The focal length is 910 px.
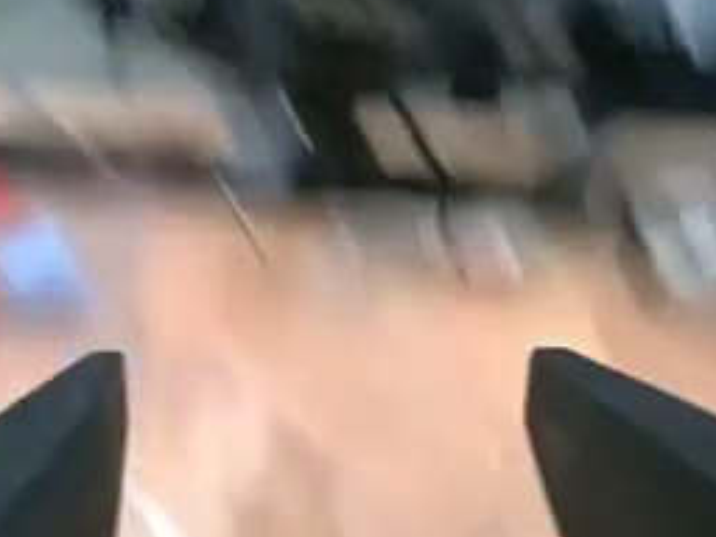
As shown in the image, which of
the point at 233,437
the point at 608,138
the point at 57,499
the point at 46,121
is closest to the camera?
the point at 57,499

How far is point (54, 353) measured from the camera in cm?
50.9

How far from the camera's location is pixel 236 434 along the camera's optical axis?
0.47 metres

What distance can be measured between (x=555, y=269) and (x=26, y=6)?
3.65 m

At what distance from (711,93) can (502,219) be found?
15.8cm

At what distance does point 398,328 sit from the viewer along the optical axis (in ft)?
1.86

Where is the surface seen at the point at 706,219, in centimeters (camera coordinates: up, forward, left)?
(3.3, 61.9, -22.2)

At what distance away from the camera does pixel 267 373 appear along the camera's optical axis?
0.52 meters

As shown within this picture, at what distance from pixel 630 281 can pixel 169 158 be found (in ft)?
1.14

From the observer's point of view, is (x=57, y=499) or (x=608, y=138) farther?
(x=608, y=138)

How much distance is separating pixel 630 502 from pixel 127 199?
615mm

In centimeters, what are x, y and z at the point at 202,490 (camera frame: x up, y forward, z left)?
(-10.7, 43.6, 7.6)

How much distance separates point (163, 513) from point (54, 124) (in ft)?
1.41

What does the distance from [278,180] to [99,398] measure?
1.951ft

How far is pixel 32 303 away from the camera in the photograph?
0.53 meters

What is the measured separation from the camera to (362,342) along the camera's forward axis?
548 mm

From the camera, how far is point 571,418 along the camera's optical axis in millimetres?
99

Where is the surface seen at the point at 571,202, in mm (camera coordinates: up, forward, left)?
(48, 668, -149)

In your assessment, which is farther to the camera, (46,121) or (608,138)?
(46,121)

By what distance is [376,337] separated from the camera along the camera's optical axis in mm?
555

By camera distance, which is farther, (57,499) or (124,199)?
(124,199)

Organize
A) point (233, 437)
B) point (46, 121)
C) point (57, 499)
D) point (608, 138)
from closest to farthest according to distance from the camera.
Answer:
point (57, 499)
point (233, 437)
point (608, 138)
point (46, 121)

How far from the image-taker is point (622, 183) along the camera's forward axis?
657 millimetres
